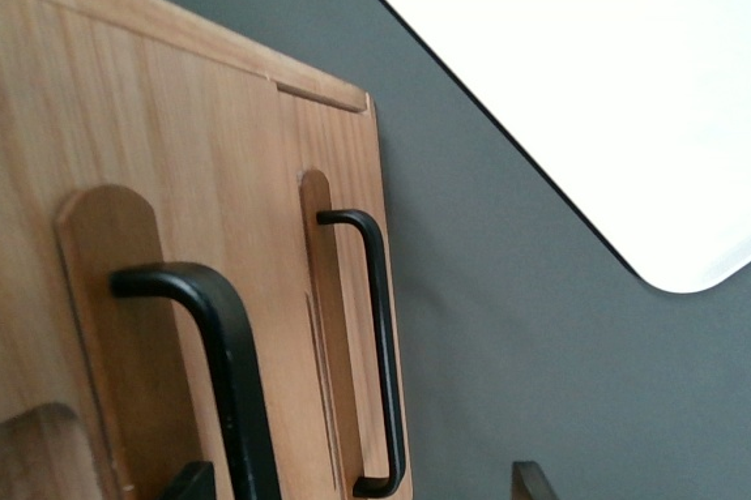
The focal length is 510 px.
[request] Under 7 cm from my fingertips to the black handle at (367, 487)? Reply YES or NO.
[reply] NO
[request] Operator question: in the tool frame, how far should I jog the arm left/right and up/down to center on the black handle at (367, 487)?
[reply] left 0.4 cm and down 7.5 cm
